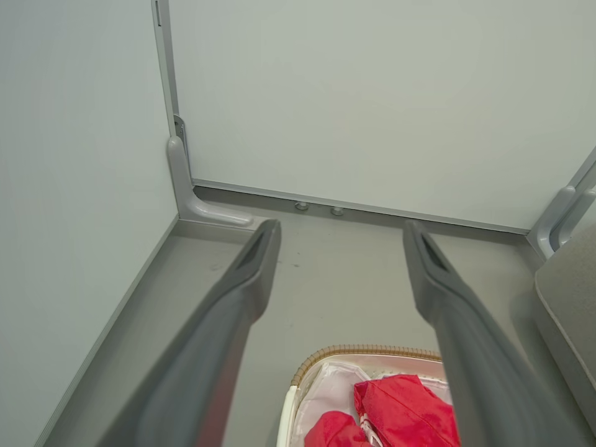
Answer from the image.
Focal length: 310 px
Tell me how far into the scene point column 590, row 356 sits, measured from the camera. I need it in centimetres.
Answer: roughly 43.3 cm
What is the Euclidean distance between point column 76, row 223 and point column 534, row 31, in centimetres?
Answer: roughly 78.8 cm
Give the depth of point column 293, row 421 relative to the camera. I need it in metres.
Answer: roughly 0.375 m
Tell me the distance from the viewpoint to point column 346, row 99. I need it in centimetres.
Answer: roughly 60.5 cm
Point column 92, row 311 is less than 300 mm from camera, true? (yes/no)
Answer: no
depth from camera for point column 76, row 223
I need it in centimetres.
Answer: roughly 37.4 cm
